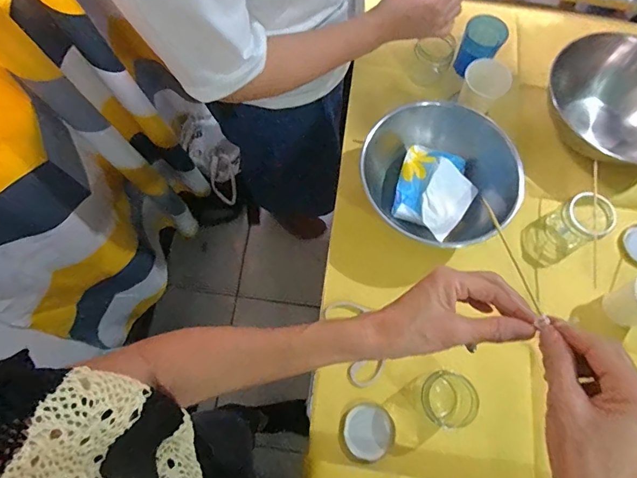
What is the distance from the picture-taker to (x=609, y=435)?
0.883ft

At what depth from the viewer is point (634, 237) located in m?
0.715

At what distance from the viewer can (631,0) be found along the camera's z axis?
0.784m

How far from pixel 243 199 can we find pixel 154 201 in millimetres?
328

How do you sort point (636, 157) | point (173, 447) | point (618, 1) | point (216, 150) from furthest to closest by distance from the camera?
point (216, 150)
point (618, 1)
point (636, 157)
point (173, 447)

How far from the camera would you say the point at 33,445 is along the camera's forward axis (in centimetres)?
22.2

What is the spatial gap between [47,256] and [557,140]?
2.823 ft

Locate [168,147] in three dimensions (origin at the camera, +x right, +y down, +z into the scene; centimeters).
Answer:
(-35.2, -21.5, 98.3)

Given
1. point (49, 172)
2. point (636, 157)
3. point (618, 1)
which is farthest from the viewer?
point (618, 1)

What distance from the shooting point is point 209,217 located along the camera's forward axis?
1.330m

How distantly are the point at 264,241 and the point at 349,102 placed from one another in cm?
72.2

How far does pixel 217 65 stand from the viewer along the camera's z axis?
0.491 meters

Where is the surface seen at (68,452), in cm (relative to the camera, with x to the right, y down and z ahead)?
(-14.7, 12.5, 25.6)

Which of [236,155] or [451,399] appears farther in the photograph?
[236,155]

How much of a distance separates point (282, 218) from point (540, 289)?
0.857 meters

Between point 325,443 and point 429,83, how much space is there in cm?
61.1

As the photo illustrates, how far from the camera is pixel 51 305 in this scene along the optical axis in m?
0.761

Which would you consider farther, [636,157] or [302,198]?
[302,198]

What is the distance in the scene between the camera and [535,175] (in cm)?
77.9

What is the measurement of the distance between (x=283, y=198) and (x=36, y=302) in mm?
782

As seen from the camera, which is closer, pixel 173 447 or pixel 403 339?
pixel 403 339

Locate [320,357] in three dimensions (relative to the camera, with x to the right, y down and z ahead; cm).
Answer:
(0.2, 9.8, 37.1)

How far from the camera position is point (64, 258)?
688 mm
